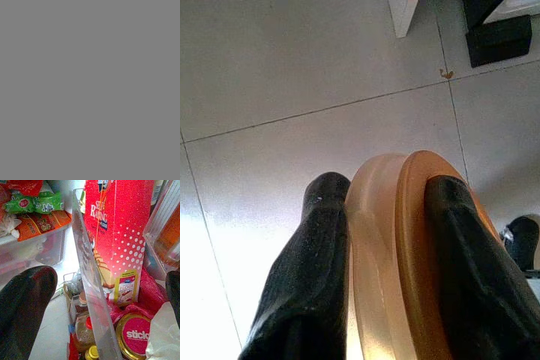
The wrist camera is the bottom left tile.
* **true distance point column 178, row 303 to point column 29, row 284:** 7 centimetres.
* **camera range to point column 46, row 298:** 9 centimetres.
* **point column 56, row 227 depth (from camera):** 51 centimetres.
* **point column 43, row 193 camera distance:** 47 centimetres.
* **Euclidean distance point column 46, row 298 to point column 56, row 227:** 44 centimetres.
